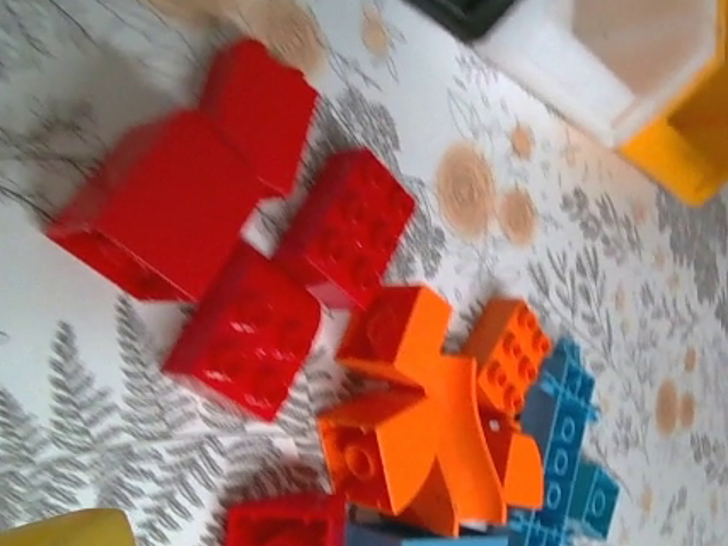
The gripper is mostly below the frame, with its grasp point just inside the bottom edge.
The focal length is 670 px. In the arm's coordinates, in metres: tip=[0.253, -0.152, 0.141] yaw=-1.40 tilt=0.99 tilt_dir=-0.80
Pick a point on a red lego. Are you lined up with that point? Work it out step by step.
Red lego: pixel (345, 234)
Spot straight below the gripper: (80, 441)
Error right in the picture ≈ 0.073 m
Error up in the picture ≈ 0.059 m
Picture right, in the arm's axes = (cos(yaw), sin(yaw)) = (cos(-1.40), sin(-1.40)) = (0.170, -0.985)
Picture up, in the arm's axes = (-sin(yaw), cos(yaw)) = (0.985, 0.170)
Move = error right × picture right + error up × picture up = 0.073 × (0.170, -0.985) + 0.059 × (0.985, 0.170) = (0.071, -0.062) m
Target = tip + move = (0.253, -0.152) + (0.071, -0.062) = (0.324, -0.214) m
Distance to move = √(0.071² + (-0.062)²) = 0.094 m
Lined up (within 0.02 m)? 0.094 ≥ 0.02, so no
